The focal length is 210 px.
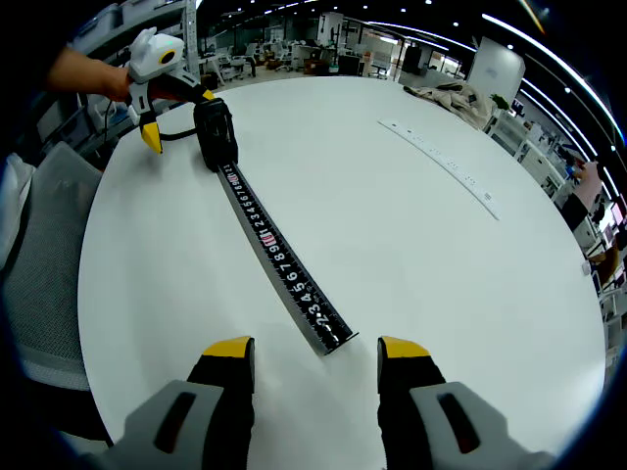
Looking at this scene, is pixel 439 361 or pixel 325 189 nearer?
pixel 439 361

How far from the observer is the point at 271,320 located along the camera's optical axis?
0.15 m

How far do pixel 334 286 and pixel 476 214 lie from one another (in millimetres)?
246

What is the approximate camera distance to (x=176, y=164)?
0.813 feet

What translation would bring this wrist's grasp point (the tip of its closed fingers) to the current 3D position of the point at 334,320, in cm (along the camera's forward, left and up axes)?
(1.1, -0.8, 0.7)

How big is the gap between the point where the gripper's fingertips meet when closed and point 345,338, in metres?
0.02

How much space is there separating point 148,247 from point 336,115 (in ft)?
1.30

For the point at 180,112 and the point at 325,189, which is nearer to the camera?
the point at 325,189

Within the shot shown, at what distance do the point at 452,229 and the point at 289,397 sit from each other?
0.24 m

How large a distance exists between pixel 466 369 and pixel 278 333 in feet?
0.57

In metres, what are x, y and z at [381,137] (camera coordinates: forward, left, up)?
(0.324, -0.115, 0.187)

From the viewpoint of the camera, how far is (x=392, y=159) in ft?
0.93

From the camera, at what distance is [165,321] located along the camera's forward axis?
0.13 meters

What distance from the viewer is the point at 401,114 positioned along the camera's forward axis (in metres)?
0.43

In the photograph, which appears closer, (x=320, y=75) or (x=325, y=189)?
(x=325, y=189)

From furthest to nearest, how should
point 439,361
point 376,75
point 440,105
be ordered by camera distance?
point 376,75
point 440,105
point 439,361

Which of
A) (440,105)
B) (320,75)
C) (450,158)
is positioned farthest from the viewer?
(320,75)

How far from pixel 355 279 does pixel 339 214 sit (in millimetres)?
72

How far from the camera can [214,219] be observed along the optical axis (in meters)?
0.20

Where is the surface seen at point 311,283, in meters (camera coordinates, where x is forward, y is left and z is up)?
(0.152, 0.004, -0.031)

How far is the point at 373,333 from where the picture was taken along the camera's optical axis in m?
0.15

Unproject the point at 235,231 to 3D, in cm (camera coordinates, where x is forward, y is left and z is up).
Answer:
(18.9, 7.8, 1.0)

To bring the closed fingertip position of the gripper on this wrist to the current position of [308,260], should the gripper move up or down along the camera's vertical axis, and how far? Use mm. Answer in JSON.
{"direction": "up", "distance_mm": 45}

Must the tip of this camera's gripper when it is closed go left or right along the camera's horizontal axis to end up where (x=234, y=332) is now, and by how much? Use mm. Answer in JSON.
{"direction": "left", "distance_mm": 67}

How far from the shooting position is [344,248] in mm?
189

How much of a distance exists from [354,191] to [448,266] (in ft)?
0.45

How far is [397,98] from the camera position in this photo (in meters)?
0.53
